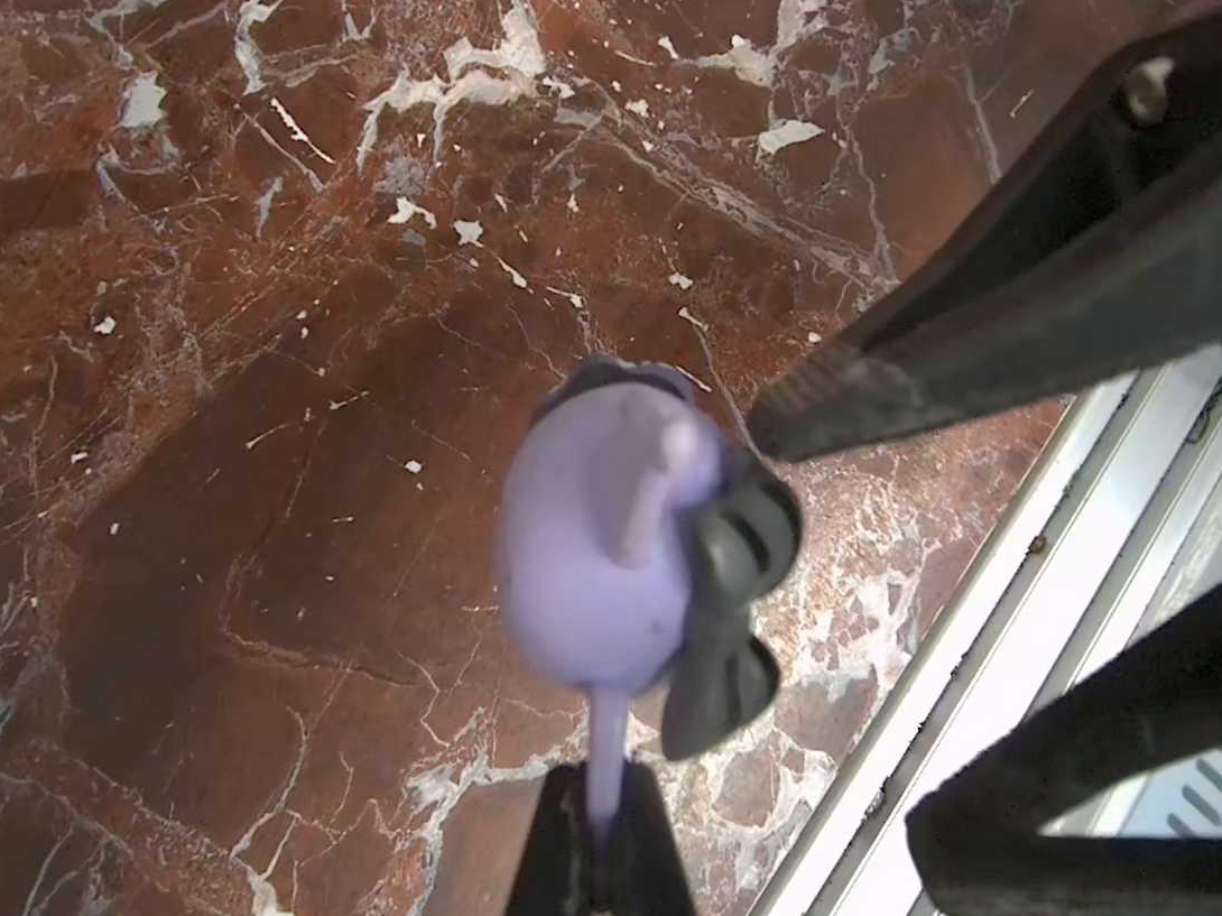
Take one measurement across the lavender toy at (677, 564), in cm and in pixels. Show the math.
Physical size ≈ 3.4 cm
Opposite edges: (513, 634), (797, 514)
Size in pixels = √((797 − 513)² + (634 − 514)²) = 308 px
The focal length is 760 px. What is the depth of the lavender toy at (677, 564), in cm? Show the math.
Distance from the camera = focal length × physical size ÷ size in pixels = 760 × 3.4 ÷ 308 = 8.4 cm
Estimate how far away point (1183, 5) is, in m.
0.34
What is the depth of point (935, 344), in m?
0.08
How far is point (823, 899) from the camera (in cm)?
25.8
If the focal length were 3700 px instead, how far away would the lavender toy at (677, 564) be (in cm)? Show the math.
Distance from the camera = focal length × physical size ÷ size in pixels = 3700 × 3.4 ÷ 308 = 40.8 cm
